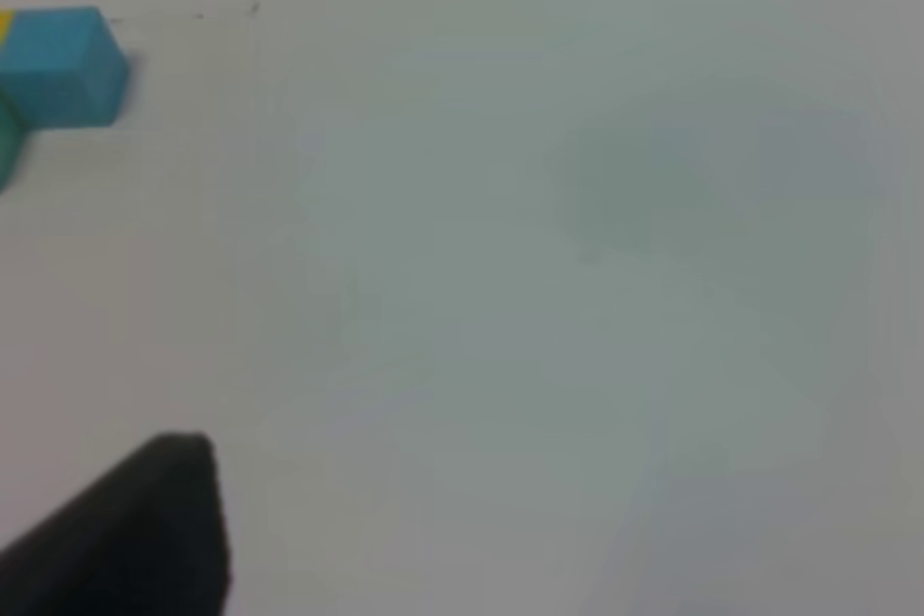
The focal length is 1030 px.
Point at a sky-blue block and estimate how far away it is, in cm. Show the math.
Position in the image: (61, 60)
Edge pixels: (61, 8), (66, 125)
Size in the image = √((66 - 61)² + (125 - 8)²) = 117 px
Actual size ≈ 4.6 cm
Depth = focal length × actual size / size in the image = 1030 × 4.6 / 117 = 40.5 cm
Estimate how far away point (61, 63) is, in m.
0.396
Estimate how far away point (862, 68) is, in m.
0.434
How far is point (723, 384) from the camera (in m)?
0.346
